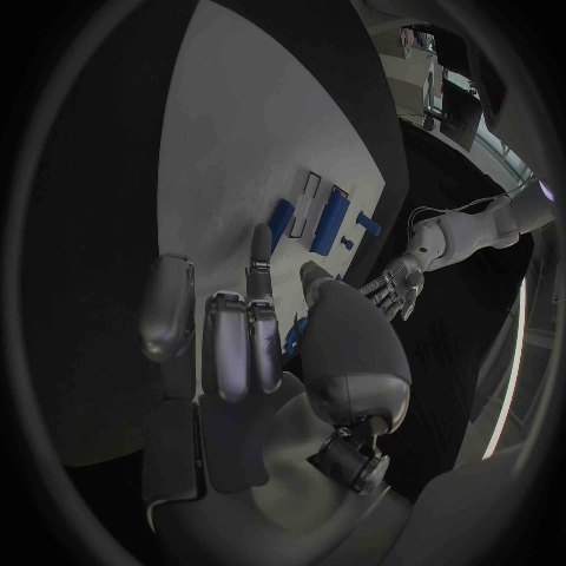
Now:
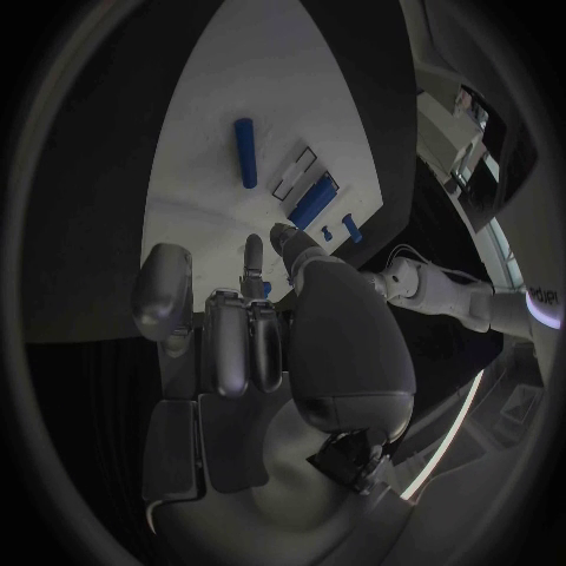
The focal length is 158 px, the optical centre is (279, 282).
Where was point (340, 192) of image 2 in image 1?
[350, 198]
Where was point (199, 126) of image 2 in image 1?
[197, 206]
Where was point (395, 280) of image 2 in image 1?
[423, 250]
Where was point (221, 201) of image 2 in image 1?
[241, 269]
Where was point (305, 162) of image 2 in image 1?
[312, 187]
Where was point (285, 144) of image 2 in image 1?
[287, 180]
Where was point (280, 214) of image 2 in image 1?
[301, 251]
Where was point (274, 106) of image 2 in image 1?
[265, 148]
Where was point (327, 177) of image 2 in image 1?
[335, 191]
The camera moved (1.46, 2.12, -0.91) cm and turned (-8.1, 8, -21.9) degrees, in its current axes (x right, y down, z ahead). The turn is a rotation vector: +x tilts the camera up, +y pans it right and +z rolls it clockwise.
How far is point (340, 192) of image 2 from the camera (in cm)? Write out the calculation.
Same point in image 1: (350, 198)
Lens distortion: too large to triangulate
Estimated depth ≈ 22.0 cm
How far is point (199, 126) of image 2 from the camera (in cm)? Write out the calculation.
Same point in image 1: (197, 206)
Lens distortion: too large to triangulate
Estimated depth ≈ 9.1 cm
